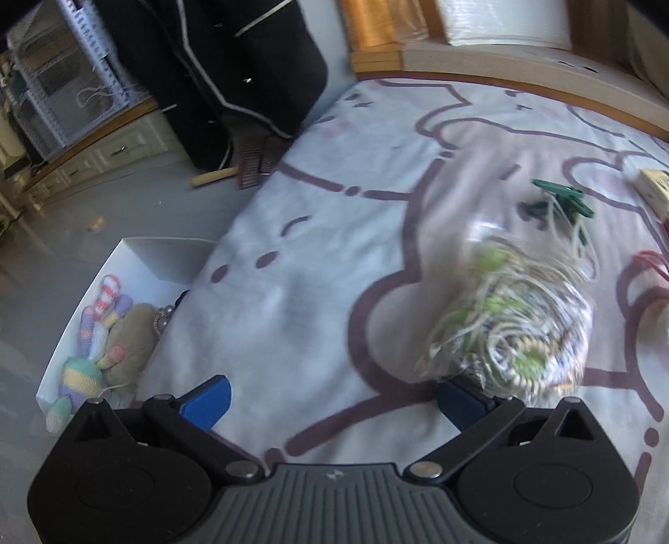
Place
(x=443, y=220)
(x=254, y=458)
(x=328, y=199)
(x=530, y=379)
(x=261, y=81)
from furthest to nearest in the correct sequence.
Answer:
(x=261, y=81), (x=328, y=199), (x=443, y=220), (x=254, y=458), (x=530, y=379)

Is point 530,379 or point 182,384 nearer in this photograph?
point 530,379

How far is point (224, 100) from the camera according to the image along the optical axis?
19.20 inches

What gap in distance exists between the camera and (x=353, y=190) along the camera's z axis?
0.836 ft

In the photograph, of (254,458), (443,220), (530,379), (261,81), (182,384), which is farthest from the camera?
(261,81)

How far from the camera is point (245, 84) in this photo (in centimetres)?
44.4

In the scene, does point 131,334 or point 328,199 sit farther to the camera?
point 131,334

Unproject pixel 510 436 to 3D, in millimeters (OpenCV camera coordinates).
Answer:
(54, 40, 78)

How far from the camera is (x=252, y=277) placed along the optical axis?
0.730 ft

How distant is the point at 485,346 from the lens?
0.436 feet

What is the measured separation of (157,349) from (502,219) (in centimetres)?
28.2

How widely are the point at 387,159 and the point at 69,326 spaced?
49.3cm

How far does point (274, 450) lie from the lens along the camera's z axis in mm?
155

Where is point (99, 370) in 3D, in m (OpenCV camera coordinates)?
(-0.347, 0.097, 0.358)

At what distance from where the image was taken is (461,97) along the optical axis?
1.093 feet

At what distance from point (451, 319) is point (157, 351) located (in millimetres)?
209

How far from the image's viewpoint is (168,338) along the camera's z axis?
0.22 meters

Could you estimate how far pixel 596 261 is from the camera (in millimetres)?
165

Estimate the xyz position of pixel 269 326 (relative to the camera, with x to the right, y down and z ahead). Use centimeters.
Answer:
(-4.2, 1.3, 19.7)

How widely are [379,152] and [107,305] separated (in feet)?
1.43

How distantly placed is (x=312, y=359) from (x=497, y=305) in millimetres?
106

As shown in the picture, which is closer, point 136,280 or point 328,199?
point 328,199

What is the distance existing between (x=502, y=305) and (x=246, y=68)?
0.54 metres
